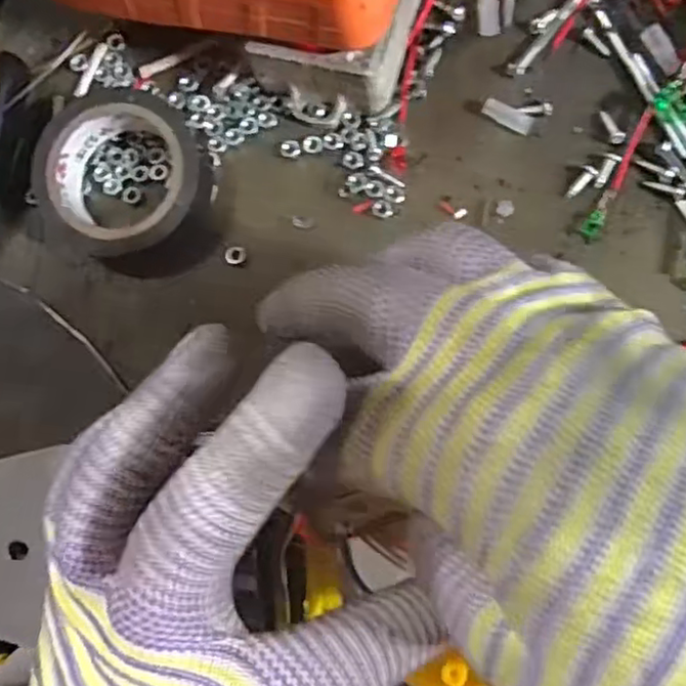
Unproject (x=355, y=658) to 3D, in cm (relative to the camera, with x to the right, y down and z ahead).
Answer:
(0.3, 7.4, 15.8)

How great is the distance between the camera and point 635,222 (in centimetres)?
24.3

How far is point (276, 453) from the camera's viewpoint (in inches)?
5.16

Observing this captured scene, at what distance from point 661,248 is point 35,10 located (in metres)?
0.27

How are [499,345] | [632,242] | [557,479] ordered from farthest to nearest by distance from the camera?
[632,242] > [499,345] > [557,479]

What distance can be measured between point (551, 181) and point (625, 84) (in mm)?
47

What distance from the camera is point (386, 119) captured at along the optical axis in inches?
9.82

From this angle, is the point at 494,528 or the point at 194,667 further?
the point at 194,667

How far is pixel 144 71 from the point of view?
0.872 ft

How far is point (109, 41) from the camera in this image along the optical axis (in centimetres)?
26.9

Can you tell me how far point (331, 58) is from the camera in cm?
22.7

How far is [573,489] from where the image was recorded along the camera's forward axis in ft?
0.38

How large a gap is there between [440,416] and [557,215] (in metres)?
0.15

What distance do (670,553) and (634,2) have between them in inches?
8.77

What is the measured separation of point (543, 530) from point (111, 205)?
0.21 meters

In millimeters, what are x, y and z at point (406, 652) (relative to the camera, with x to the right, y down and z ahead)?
(16, 76, 164)

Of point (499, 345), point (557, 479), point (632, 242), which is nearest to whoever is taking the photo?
point (557, 479)

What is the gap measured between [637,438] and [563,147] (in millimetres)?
163

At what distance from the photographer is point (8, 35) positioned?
27.9 cm

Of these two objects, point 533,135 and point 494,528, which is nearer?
point 494,528

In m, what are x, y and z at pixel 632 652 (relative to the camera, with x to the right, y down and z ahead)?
(0.048, 0.051, 0.110)

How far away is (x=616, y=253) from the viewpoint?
0.793ft

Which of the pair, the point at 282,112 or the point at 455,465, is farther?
the point at 282,112
